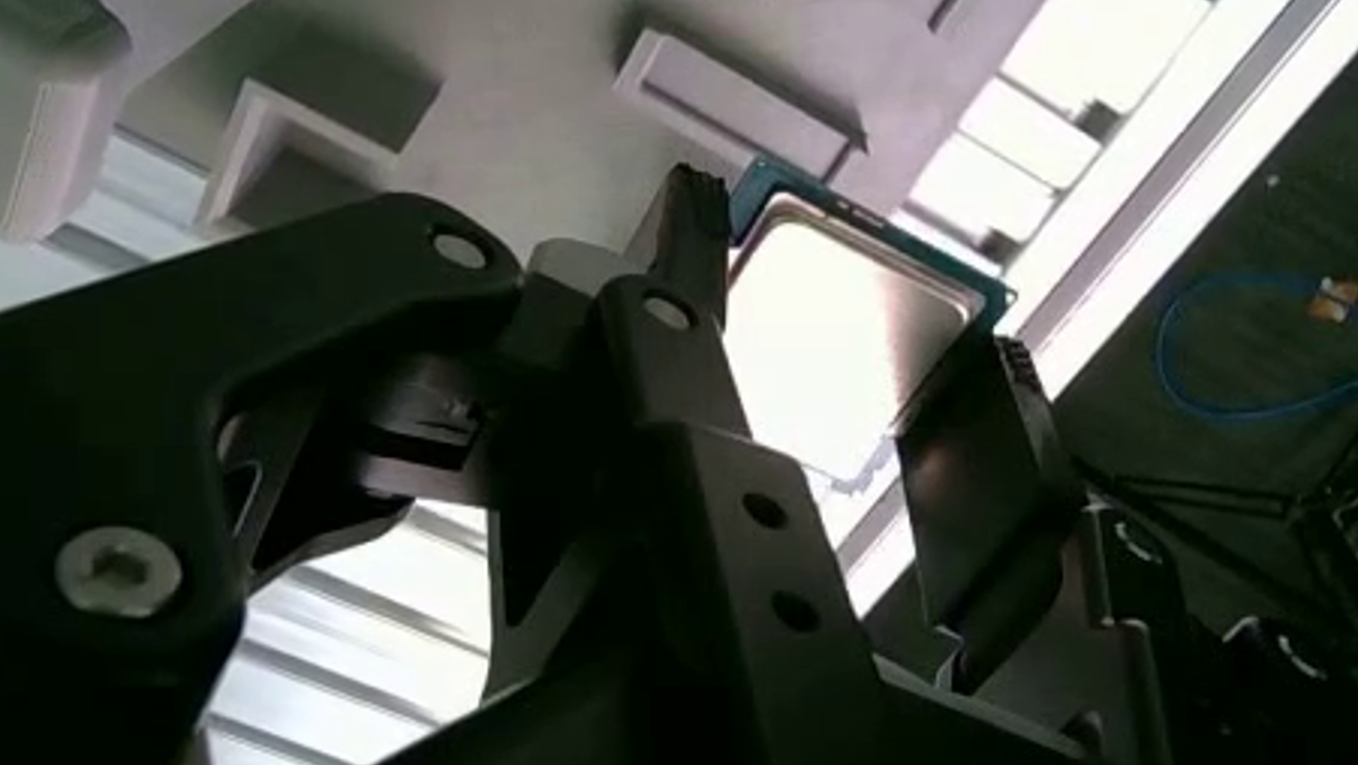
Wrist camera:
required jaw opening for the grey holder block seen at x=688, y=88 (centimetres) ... 1.8
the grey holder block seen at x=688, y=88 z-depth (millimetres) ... 268
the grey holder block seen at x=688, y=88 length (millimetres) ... 53
